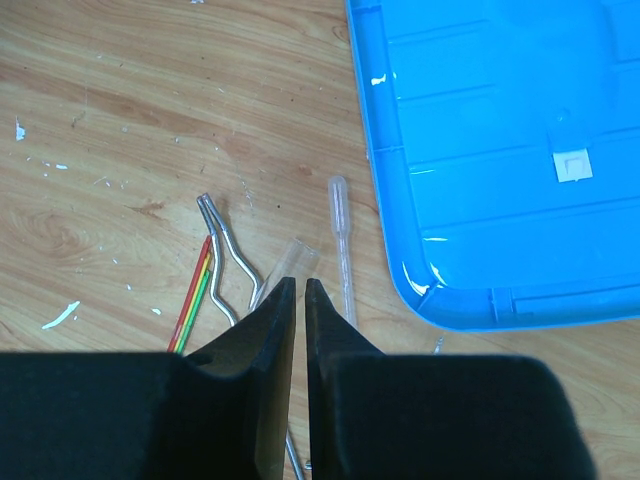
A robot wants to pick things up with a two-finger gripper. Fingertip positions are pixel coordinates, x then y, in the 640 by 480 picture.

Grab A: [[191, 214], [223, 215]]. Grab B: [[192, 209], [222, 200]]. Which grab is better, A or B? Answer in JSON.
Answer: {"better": "B", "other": "slips"}

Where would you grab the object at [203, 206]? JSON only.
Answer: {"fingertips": [[186, 208], [228, 203]]}

